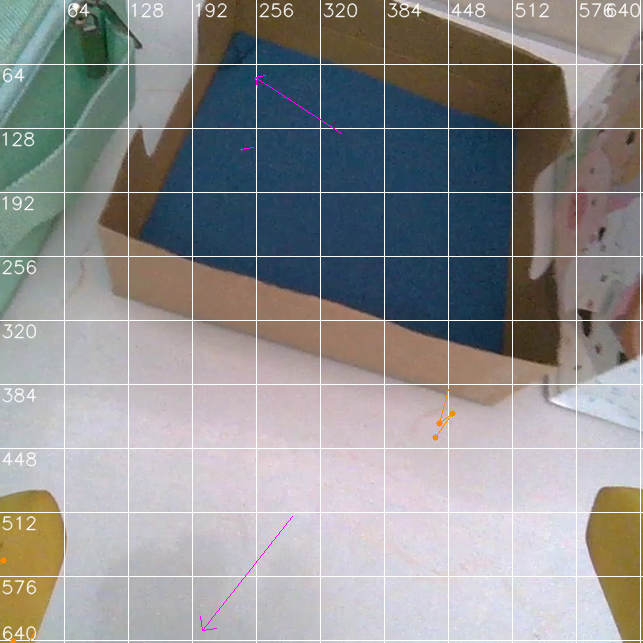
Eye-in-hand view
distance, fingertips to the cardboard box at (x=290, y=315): 14.4 centimeters
